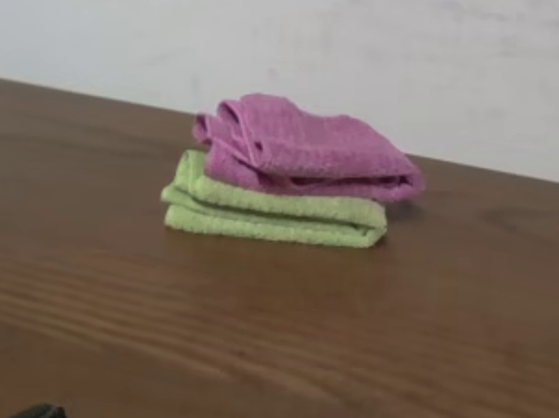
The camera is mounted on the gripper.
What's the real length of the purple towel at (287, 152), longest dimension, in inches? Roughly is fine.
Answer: about 6 inches
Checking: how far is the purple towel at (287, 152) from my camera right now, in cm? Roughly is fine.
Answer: about 42 centimeters
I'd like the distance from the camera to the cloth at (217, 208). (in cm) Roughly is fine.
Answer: about 44 centimeters
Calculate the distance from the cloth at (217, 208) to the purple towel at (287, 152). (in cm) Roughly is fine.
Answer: about 7 centimeters
